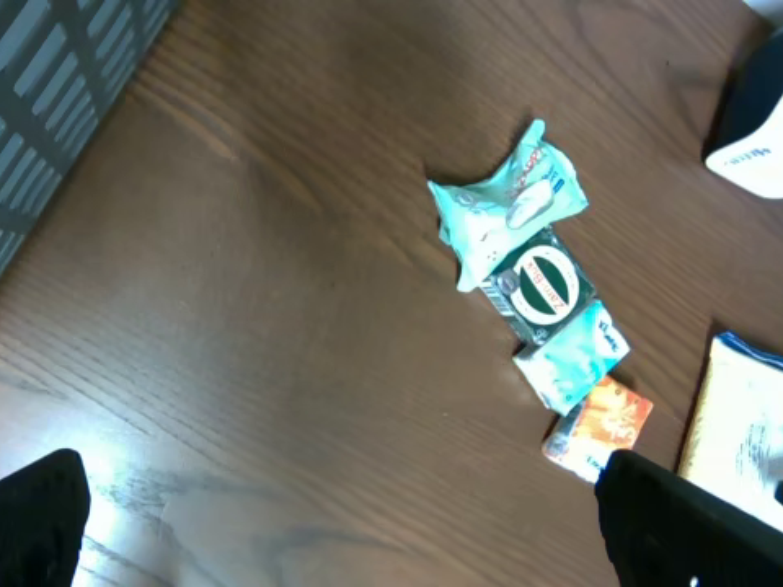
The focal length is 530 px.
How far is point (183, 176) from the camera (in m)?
0.34
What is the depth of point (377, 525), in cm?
37.2
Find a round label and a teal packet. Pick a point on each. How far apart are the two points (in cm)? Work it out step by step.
Round label: at (547, 295), depth: about 37.6 cm
Teal packet: at (495, 211), depth: about 35.5 cm
Gap in the image plane: about 7.2 cm
Depth gap = 37.6 - 35.5 = 2.1 cm
Straight-line distance = sqrt(gap in the image plane^2 + depth gap^2) = sqrt(7.2^2 + 2.1^2) = 7.5 cm
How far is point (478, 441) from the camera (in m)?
0.39
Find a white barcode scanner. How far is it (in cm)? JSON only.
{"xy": [782, 149], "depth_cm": 39.0}
